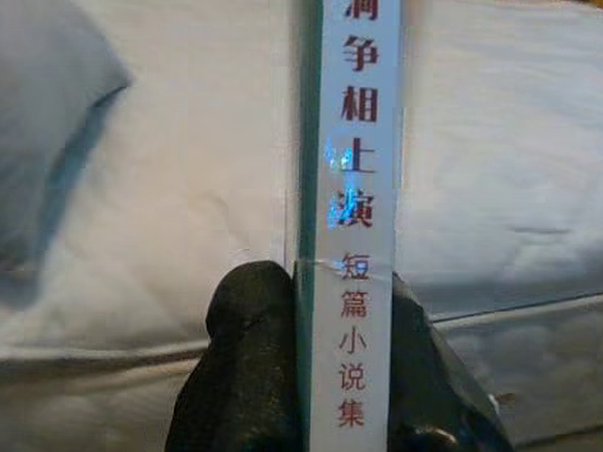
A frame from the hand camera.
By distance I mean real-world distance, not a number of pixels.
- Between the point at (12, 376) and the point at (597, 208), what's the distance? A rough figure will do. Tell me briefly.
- Around 50 cm.
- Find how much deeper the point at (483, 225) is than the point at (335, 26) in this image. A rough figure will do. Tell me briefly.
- Something like 39 cm.
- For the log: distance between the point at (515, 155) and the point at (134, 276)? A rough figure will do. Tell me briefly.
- Around 37 cm, point to point.
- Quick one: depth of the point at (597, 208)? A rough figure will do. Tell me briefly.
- The depth is 48 cm.
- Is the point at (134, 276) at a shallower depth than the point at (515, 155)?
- Yes.
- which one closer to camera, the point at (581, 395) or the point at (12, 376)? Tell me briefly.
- It's the point at (12, 376).
